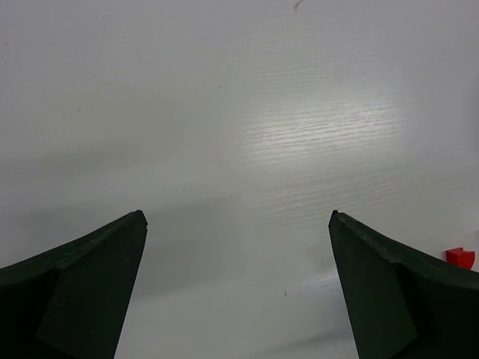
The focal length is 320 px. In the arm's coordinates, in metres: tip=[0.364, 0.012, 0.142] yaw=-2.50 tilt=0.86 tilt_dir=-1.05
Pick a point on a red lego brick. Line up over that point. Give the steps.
Red lego brick: pixel (457, 257)
Spot straight below the gripper: (221, 199)
Gap right in the picture: about 0.228 m
Gap up in the picture: about -0.061 m
Picture right, in the arm's axes = (cos(yaw), sin(yaw)) = (cos(-2.50), sin(-2.50)) = (-0.801, -0.598)
Picture up, in the arm's axes = (-sin(yaw), cos(yaw)) = (0.598, -0.801)
Move = gap right * picture right + gap up * picture up = 0.228 * (-0.801, -0.598) + (-0.061) * (0.598, -0.801) = (-0.219, -0.087) m
New position = tip + move = (0.364, 0.012) + (-0.219, -0.087) = (0.145, -0.075) m
Distance to move = sqrt((-0.219)^2 + (-0.087)^2) = 0.236 m
Lined up to begin with (within 0.02 m)? 0.236 >= 0.02, so no
